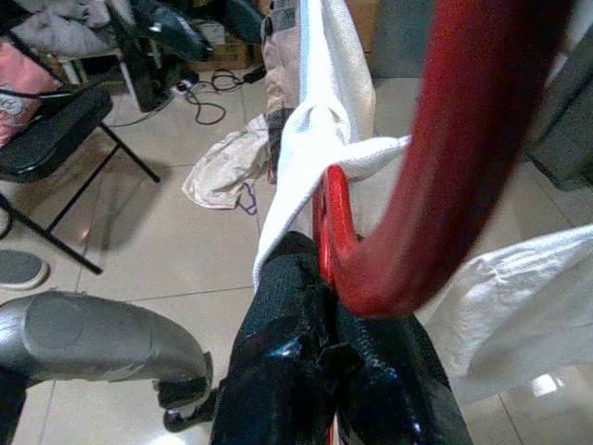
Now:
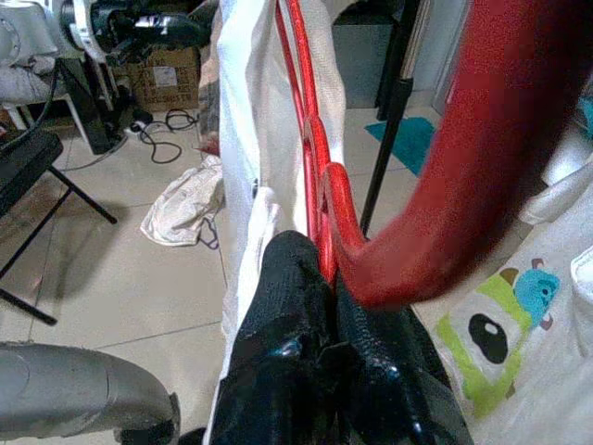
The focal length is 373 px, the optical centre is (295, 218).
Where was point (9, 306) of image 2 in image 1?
[60, 253]
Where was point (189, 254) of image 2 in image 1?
[227, 218]
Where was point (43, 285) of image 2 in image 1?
[90, 235]
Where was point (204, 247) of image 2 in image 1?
[242, 212]
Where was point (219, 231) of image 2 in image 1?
[257, 197]
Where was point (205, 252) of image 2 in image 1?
[243, 217]
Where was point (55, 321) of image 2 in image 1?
[101, 271]
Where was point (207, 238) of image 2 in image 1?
[245, 203]
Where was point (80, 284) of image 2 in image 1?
[124, 238]
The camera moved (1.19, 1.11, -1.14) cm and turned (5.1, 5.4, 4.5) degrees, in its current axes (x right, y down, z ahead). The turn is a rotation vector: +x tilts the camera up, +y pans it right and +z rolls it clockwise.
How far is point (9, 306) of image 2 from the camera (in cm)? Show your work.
Same point in image 1: (60, 253)
Lens distortion: small
Corrected for the turn = (60, 253) rotated by (-5.1, -5.4, -4.5) degrees = (9, 312)
Disparity in y = 312 - 306 = 6 px, too small to triangulate
Estimated depth ~ 105.7 cm
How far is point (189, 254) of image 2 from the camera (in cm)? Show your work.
Same point in image 1: (227, 218)
Lens distortion: small
Corrected for the turn = (227, 218) rotated by (-5.1, -5.4, -4.5) degrees = (191, 259)
Disparity in y = 259 - 254 = 5 px, too small to triangulate
Estimated depth ~ 119.1 cm
